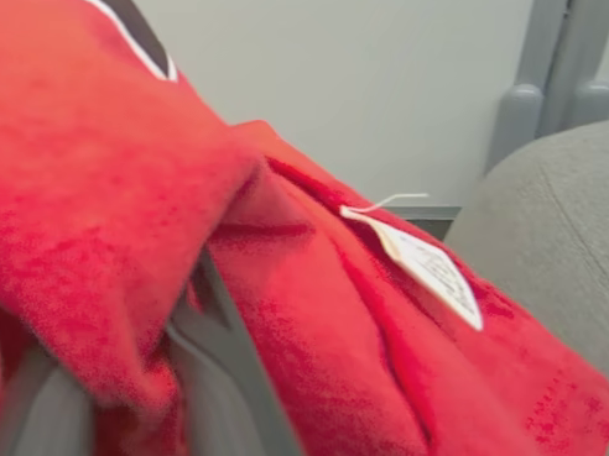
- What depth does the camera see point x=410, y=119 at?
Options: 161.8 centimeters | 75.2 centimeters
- 75.2 centimeters
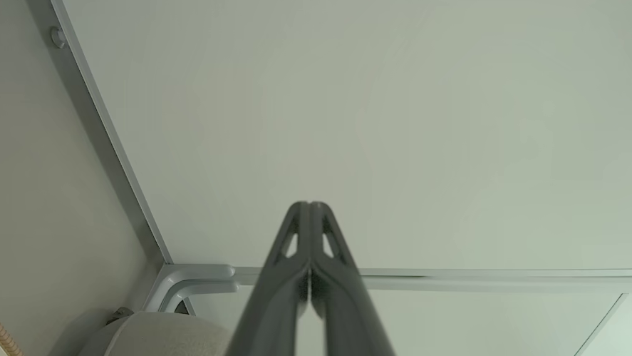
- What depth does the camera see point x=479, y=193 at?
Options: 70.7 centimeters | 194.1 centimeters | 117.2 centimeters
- 70.7 centimeters
